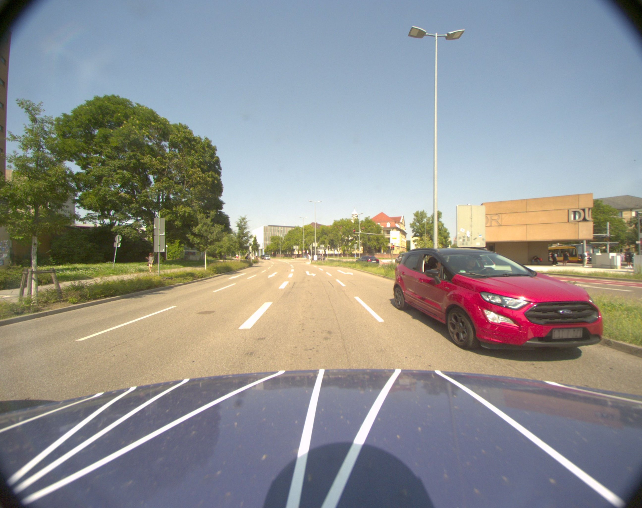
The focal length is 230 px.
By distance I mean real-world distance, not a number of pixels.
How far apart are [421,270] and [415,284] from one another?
53.6 inches

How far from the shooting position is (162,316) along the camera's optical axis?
6.65 meters

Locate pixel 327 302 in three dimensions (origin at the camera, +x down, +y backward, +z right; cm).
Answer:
(159, -776, 16)

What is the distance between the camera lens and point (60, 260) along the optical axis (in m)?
24.7

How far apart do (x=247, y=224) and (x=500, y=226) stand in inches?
1224

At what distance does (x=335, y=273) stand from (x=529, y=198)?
24089 millimetres

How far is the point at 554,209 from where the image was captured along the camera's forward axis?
79.4ft

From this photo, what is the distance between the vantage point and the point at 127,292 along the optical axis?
9475 millimetres

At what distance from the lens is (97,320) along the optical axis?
6.32 m

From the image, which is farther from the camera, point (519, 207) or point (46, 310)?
point (519, 207)

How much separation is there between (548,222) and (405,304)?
29784 mm

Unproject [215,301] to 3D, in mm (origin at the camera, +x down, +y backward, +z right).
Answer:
(1730, -8810, -4168)

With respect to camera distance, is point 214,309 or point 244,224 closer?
point 214,309

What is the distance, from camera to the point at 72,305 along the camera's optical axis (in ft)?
24.2

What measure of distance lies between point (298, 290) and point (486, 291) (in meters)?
8.06

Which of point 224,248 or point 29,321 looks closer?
point 29,321

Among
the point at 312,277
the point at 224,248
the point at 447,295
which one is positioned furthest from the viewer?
the point at 224,248

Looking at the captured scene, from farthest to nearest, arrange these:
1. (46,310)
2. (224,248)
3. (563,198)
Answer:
(224,248) > (563,198) > (46,310)

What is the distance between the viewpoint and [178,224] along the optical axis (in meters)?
23.6

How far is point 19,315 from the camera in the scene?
6.10 meters

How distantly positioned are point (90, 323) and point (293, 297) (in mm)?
5920

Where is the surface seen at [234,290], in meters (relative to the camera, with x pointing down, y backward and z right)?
(1.71, -11.55, -4.52)

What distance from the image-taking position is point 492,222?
2671cm
